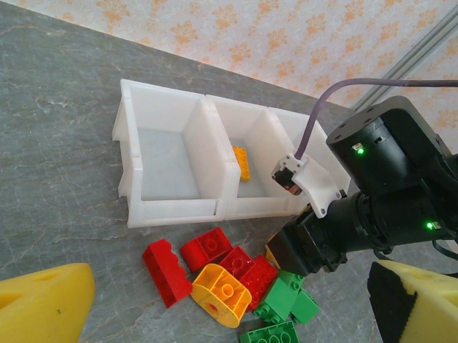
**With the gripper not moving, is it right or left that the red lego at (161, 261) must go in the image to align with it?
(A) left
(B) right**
(B)

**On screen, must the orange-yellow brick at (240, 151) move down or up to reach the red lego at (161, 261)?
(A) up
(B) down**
(B)

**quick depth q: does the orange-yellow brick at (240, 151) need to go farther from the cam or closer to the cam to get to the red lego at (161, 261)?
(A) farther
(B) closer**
(B)

